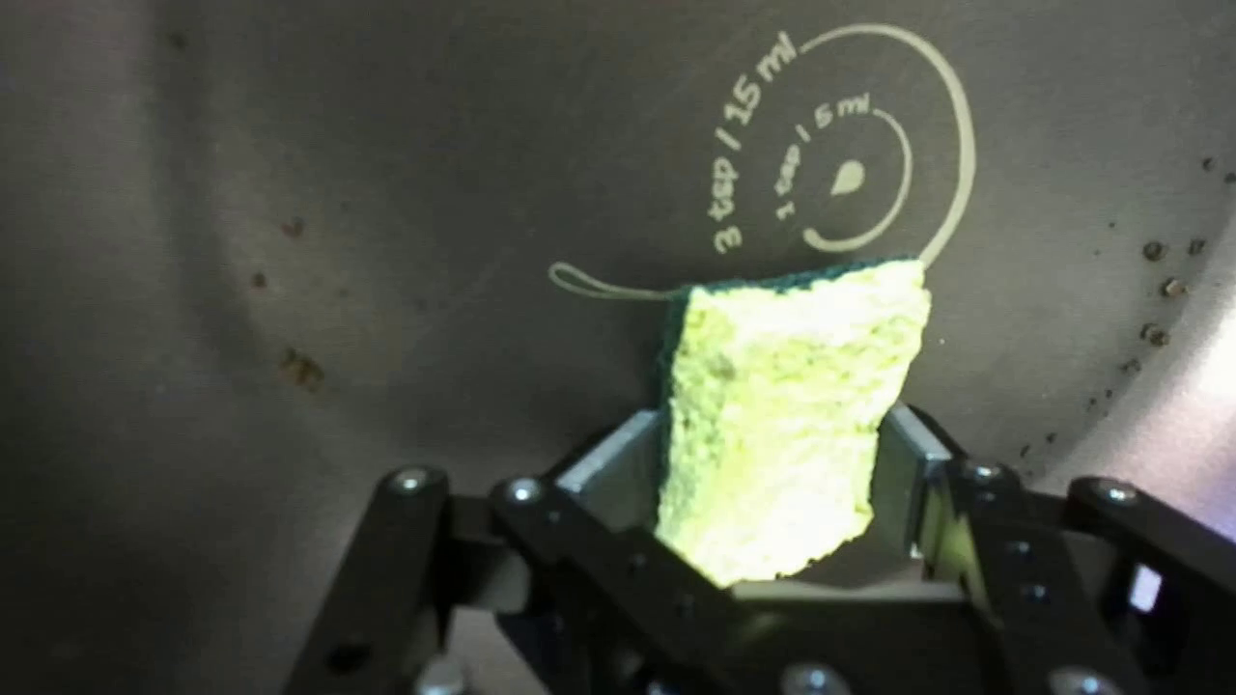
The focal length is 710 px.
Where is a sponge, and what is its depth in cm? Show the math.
Position in the image: (797, 386)
Endpoints: (666, 410), (878, 428)
Span in the image = √((878 - 666)² + (428 - 410)²) = 213 px
True span ≈ 4.5 cm
Depth = focal length × true span / span in the image = 710 × 4.5 / 213 = 15.0 cm
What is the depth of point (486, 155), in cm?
12.6
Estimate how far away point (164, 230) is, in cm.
11.7
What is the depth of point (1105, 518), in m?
0.112
